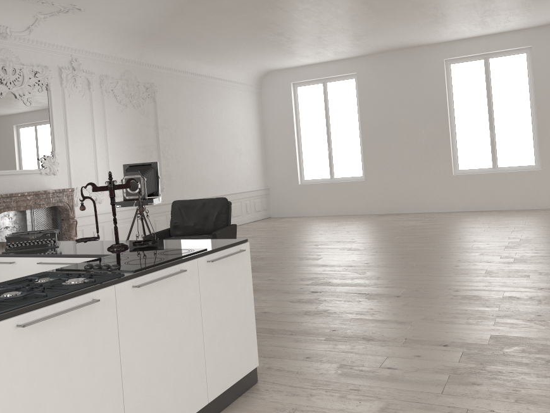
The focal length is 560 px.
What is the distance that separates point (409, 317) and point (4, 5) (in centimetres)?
649

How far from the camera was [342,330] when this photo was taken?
4489mm

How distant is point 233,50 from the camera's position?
11.5m

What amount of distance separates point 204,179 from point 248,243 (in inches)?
345

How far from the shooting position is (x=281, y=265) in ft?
24.7

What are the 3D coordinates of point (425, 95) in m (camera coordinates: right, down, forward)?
(3.46, -2.55, 12.82)

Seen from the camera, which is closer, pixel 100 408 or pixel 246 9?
pixel 100 408

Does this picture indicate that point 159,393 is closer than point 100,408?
No

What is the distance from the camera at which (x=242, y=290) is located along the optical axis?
11.1 feet

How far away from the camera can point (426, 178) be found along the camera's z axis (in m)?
13.0

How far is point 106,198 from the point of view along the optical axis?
9.36 meters

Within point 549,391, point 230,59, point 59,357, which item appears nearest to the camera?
point 59,357

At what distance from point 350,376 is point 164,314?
4.58 feet

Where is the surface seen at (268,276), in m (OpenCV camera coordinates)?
(-0.09, 0.84, 6.87)

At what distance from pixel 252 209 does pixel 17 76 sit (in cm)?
718

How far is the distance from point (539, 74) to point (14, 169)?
1033 cm

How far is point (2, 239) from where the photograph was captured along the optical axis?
767cm

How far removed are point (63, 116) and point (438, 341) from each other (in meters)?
6.72

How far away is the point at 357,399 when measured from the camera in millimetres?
3196

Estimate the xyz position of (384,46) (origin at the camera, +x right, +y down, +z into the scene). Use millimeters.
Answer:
(2455, -3582, 12403)

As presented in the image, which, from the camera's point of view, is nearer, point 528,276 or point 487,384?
point 487,384

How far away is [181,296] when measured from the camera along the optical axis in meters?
2.83

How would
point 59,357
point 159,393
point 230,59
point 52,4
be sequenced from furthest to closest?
point 230,59 → point 52,4 → point 159,393 → point 59,357
